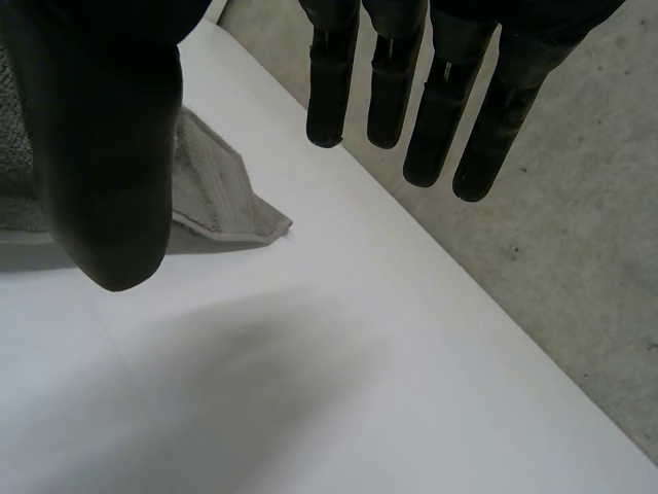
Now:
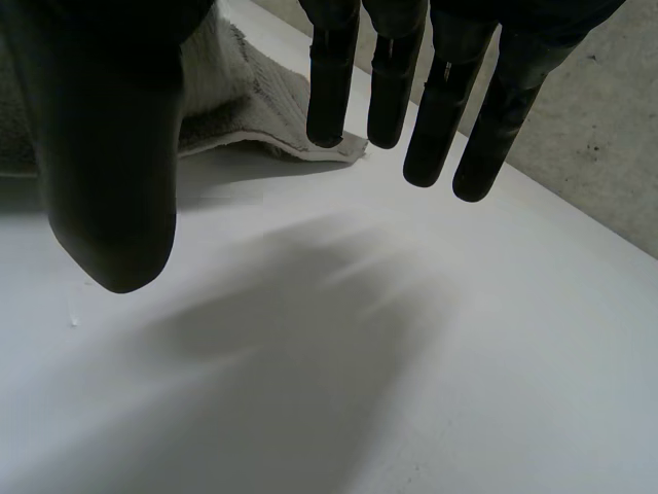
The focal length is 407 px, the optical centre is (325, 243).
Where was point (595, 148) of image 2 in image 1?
[516, 249]
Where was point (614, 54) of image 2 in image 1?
[541, 170]
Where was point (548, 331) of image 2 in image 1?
[406, 440]
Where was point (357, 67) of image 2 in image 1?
hidden
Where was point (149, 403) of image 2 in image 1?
out of view
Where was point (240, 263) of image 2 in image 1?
[111, 353]
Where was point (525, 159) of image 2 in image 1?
[456, 245]
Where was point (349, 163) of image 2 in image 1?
[266, 243]
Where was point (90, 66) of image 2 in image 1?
on the gripper
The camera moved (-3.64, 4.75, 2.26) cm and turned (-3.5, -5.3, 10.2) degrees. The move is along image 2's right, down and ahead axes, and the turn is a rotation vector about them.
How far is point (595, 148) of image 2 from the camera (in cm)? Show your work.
Match in image 1: (516, 249)
Lens distortion: small
With the camera's turn undone = (516, 249) rotated by (3.5, 5.3, -10.2) degrees = (560, 185)
Disparity in y = 185 - 148 = 37 px
Pixels from centre = 185 - 243 = -58 px
Depth = (focal length * move down - pixels from centre * move ahead) / disparity = (407 * 4.75 - (-58) * 2.26) / 37 = (1933.25 - (-131.08)) / 37 = 2064.33 / 37 = 55.8 cm
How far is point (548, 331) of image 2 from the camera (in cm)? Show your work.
Match in image 1: (406, 440)
Lens distortion: small
With the camera's turn undone = (406, 440) rotated by (3.5, 5.3, -10.2) degrees = (475, 394)
Disparity in x = 475 - 548 = -73 px
Pixels from centre = 475 - 325 = 150 px
Depth = (focal length * move right - pixels from centre * move ahead) / disparity = (407 * (-3.64) - 150 * 2.26) / (-73) = (-1481.48 - 339) / (-73) = -1820.48 / (-73) = 24.9 cm
